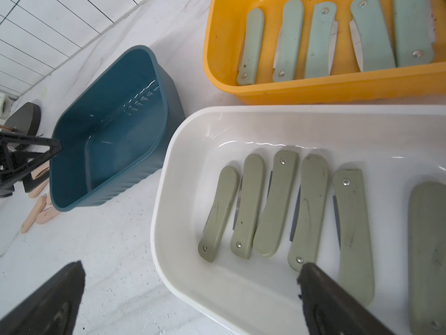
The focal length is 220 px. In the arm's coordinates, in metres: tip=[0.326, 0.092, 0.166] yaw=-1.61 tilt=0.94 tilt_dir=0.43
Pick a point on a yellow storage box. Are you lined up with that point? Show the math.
Yellow storage box: at (360, 86)
Going straight down, the gripper lands at: (269, 253)
Offset right in the picture ≈ 0.090 m
Offset up in the picture ≈ 0.114 m
Picture right, in the arm's axes = (cos(yaw), sin(yaw)) = (cos(-1.61), sin(-1.61)) = (-0.039, -0.999)
Picture up, in the arm's axes = (-sin(yaw), cos(yaw)) = (0.999, -0.039)
Move = offset right × picture right + offset up × picture up = 0.090 × (-0.039, -0.999) + 0.114 × (0.999, -0.039) = (0.110, -0.094) m
New position = tip + move = (0.326, 0.092) + (0.110, -0.094) = (0.436, -0.002) m
Length of the move = √(0.110² + (-0.094)²) = 0.145 m
Lined up (within 0.02 m)? 0.145 ≥ 0.02, so no
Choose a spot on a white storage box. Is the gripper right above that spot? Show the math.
White storage box: at (326, 113)
Going straight down, the gripper lands at: (269, 253)
Offset right in the picture ≈ 0.065 m
Offset up in the picture ≈ 0.096 m
Picture right, in the arm's axes = (cos(yaw), sin(yaw)) = (cos(-1.61), sin(-1.61)) = (-0.039, -0.999)
Picture up, in the arm's axes = (-sin(yaw), cos(yaw)) = (0.999, -0.039)
Move = offset right × picture right + offset up × picture up = 0.065 × (-0.039, -0.999) + 0.096 × (0.999, -0.039) = (0.093, -0.069) m
New position = tip + move = (0.326, 0.092) + (0.093, -0.069) = (0.419, 0.023) m
Length of the move = √(0.093² + (-0.069)²) = 0.116 m
Lined up (within 0.02 m)? 0.116 ≥ 0.02, so no
